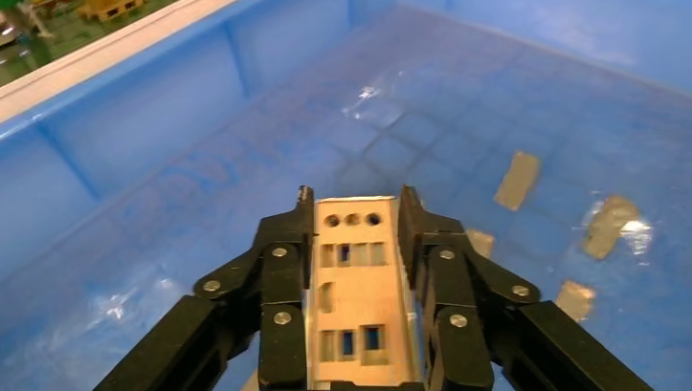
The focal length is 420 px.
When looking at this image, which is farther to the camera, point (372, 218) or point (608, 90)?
point (608, 90)

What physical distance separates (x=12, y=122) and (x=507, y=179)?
25.7 cm

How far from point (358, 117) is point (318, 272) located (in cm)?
15.5

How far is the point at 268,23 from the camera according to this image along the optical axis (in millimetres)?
274

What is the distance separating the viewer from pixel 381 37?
1.108 ft

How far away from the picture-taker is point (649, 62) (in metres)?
0.296

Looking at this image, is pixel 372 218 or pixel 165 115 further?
pixel 165 115

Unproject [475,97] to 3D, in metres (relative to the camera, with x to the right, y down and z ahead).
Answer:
(0.088, -0.067, 0.287)

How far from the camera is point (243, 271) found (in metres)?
0.115

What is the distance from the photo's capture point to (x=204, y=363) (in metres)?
0.097

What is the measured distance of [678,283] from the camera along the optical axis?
0.641 feet

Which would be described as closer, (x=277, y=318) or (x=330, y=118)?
(x=277, y=318)

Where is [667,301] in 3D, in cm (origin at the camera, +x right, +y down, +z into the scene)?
(14.6, 4.8, 19.1)

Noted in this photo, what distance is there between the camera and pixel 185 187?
0.250 meters

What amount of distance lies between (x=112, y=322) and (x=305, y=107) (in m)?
0.175

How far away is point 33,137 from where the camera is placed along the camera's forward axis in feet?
0.648

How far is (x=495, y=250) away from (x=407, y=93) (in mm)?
133
